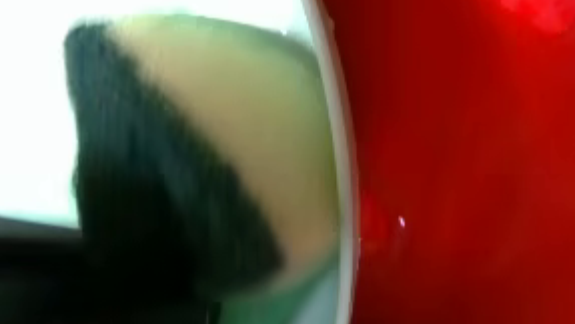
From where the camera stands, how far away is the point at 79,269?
9.0 cm

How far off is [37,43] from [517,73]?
0.300ft

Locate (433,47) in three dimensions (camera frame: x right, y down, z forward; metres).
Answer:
(0.022, -0.017, 0.097)

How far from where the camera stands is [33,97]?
134 millimetres

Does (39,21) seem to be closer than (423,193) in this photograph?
No

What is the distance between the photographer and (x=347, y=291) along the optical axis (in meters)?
0.105

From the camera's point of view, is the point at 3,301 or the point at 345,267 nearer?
the point at 3,301

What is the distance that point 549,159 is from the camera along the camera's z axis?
90 millimetres

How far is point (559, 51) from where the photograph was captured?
0.286ft

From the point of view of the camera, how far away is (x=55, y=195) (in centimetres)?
13.5

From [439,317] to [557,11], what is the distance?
0.050 meters

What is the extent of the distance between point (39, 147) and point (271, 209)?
61mm

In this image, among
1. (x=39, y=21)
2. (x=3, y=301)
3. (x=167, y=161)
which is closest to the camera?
(x=3, y=301)

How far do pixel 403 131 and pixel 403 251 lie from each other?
19 mm

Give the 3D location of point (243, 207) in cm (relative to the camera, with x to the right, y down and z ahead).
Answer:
(-0.6, 0.7, 9.5)

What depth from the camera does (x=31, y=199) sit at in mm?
139

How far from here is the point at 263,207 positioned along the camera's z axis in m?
0.096

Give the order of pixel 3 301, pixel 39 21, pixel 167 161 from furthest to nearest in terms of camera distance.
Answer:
pixel 39 21 → pixel 167 161 → pixel 3 301

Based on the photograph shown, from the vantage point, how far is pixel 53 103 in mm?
132

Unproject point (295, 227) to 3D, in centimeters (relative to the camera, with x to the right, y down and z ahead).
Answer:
(0.1, 1.0, 9.8)

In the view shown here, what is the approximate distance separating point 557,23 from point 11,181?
0.361 feet
